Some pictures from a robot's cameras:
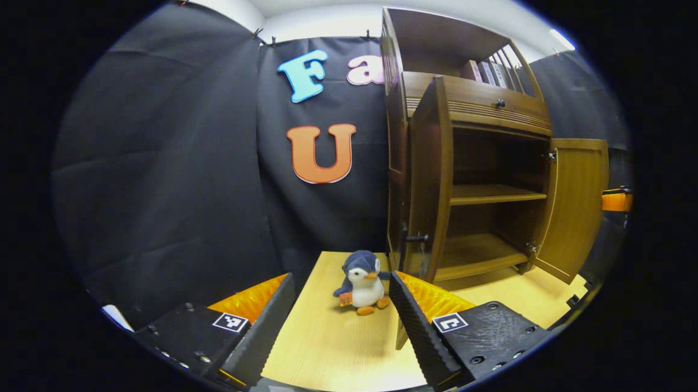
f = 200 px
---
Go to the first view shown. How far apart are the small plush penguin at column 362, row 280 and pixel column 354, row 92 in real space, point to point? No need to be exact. approx. 88 centimetres
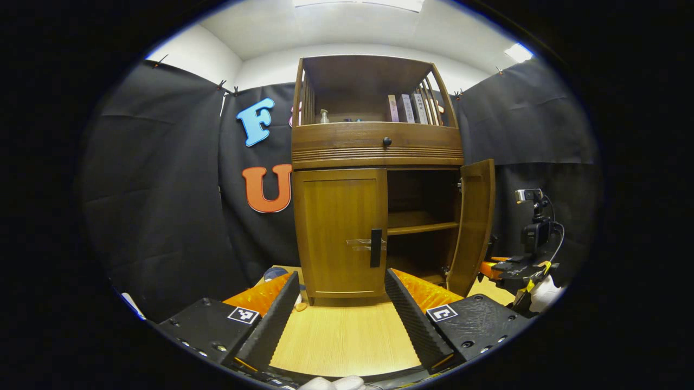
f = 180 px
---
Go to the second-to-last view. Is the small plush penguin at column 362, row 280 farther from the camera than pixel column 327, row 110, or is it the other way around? pixel column 327, row 110
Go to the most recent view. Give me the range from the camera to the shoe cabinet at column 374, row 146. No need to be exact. approx. 48 centimetres
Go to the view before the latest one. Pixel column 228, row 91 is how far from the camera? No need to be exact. approx. 57 centimetres
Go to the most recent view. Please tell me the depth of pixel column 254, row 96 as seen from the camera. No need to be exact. approx. 86 centimetres
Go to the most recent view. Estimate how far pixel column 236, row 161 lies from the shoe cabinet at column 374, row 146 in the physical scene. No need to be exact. approx. 84 centimetres
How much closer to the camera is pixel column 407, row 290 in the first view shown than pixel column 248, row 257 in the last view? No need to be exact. 83 centimetres
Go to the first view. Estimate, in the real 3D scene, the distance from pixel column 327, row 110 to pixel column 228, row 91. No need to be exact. approx. 46 centimetres
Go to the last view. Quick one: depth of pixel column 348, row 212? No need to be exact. approx. 50 centimetres
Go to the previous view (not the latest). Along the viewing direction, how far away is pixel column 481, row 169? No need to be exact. approx. 73 centimetres
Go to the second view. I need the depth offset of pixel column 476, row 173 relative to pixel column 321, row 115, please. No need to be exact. approx. -40 centimetres
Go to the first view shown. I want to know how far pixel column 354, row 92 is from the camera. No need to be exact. approx. 81 centimetres
